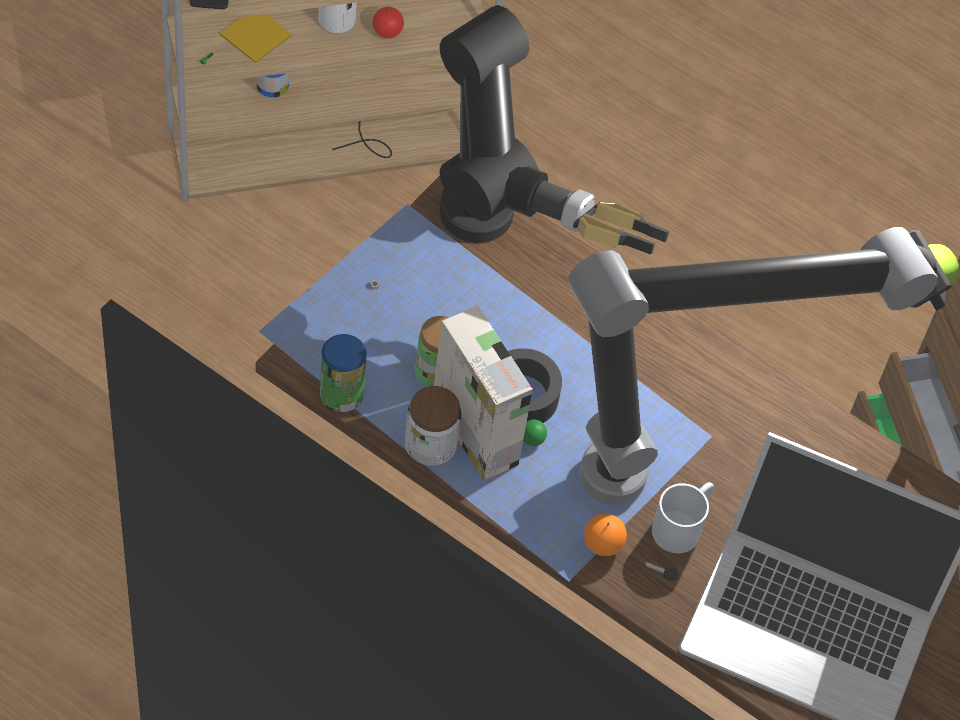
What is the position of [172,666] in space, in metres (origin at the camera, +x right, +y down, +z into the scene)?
(-0.498, 0.496, 3.827)

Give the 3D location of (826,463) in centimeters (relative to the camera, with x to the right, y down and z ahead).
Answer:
(49.1, 14.7, 335.4)

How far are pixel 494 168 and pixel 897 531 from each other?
778mm

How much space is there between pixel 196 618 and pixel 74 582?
2.764 ft

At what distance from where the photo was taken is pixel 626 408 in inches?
129.76

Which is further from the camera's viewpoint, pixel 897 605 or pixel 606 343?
pixel 897 605

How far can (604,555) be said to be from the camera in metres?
3.434

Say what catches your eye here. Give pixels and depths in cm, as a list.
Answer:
- box [483,391]: 335.5 cm
- laptop [825,585]: 344.8 cm

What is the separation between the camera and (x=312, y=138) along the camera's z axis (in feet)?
16.331

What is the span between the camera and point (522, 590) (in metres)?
2.879

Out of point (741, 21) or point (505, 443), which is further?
point (741, 21)

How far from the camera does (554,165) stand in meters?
5.006

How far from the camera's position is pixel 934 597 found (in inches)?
134.24

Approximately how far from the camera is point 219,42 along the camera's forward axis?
462.8cm

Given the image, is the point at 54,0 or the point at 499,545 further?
the point at 54,0

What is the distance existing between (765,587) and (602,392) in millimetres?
415

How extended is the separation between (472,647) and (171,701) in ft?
3.460

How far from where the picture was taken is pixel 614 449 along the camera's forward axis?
3404 mm
